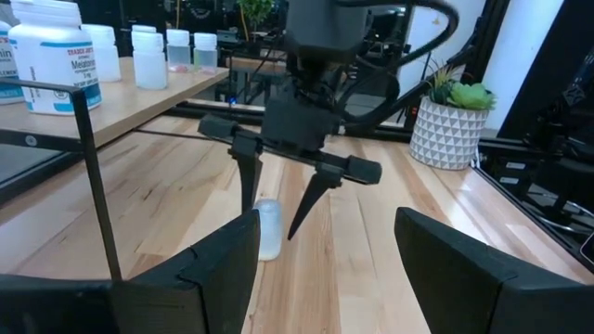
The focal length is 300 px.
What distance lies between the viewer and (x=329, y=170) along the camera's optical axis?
28.8cm

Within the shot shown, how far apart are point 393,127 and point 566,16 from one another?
2.53 meters

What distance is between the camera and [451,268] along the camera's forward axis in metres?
0.07

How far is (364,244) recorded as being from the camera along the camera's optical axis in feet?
1.21

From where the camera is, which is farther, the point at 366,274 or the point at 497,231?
the point at 497,231

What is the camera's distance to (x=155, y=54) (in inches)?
13.66

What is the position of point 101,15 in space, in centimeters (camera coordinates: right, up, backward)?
(-239.8, 187.1, -358.7)

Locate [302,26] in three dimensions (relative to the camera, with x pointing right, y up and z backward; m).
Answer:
(0.001, 0.105, -0.219)

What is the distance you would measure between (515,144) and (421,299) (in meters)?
0.83

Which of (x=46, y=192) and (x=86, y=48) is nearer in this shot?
(x=86, y=48)

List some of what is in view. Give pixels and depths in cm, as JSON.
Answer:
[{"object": "translucent bottle", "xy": [269, 230], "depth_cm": 31.1}]

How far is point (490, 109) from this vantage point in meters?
0.60

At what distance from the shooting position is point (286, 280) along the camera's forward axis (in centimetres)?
30.3

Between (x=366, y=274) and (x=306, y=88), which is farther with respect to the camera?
(x=366, y=274)

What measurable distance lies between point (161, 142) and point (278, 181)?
264 millimetres

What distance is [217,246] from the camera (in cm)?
7.5

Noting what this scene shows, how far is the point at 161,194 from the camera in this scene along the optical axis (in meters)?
0.42

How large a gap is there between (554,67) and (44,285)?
3.05 metres
